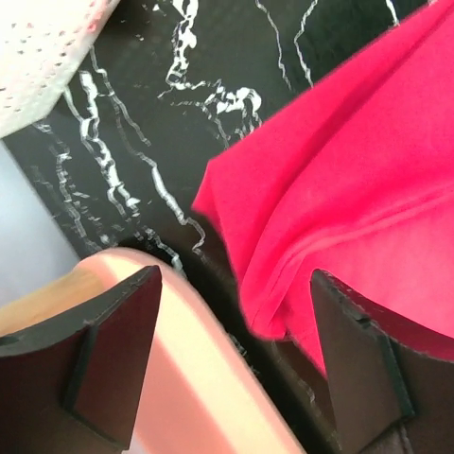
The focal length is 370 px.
A hand reaching in from which edge of the photo is less likely to knock the red cloth at pixel x=394, y=180, left or right? left
Which way should the red cloth at pixel x=394, y=180 be pushed to move it toward the middle of the photo, right or left? left
